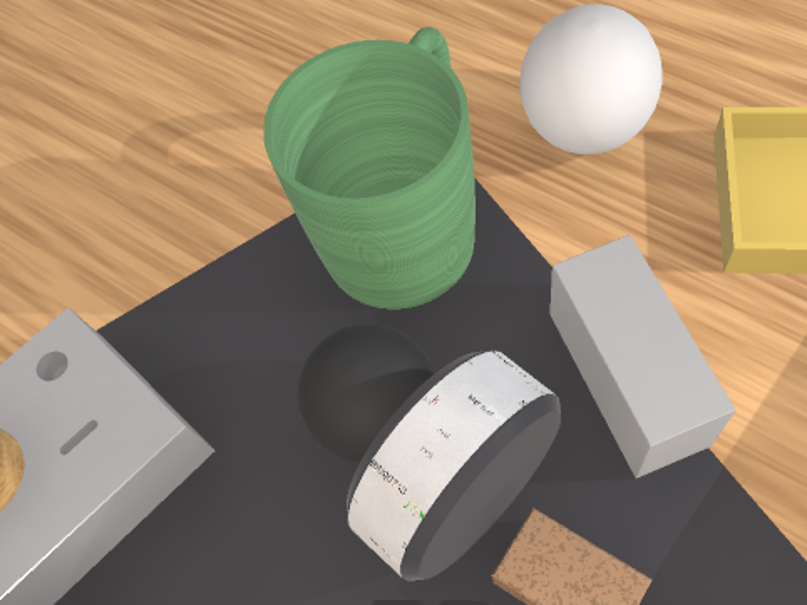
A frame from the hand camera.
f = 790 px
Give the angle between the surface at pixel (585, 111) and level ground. 66°.
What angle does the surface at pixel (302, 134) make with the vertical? 1°.
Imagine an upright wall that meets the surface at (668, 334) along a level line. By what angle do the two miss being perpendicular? 0°.
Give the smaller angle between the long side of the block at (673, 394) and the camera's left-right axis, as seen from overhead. 70°.
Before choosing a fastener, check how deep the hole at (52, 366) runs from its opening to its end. 1.2 cm.
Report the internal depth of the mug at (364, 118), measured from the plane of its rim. 8.2 cm.
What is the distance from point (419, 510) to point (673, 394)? 10.8 cm.
